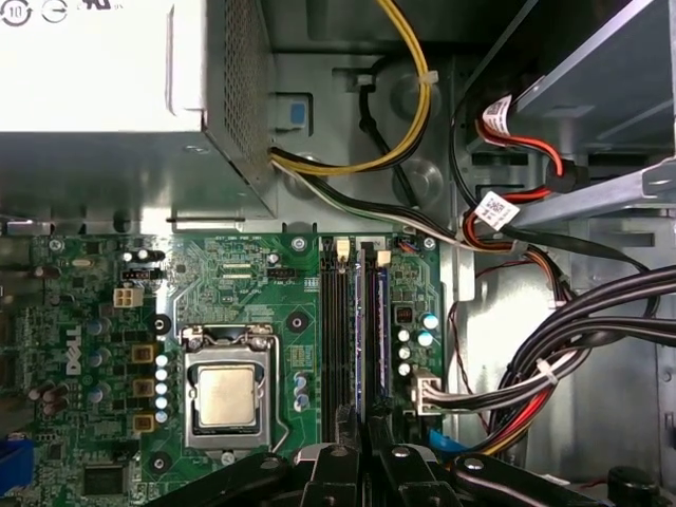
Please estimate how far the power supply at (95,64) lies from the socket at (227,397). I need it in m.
~0.18 m
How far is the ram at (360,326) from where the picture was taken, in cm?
~23 cm
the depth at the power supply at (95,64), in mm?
~91 mm
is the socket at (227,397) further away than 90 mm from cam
yes
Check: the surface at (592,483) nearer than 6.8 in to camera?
no
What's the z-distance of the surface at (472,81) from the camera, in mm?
~231 mm
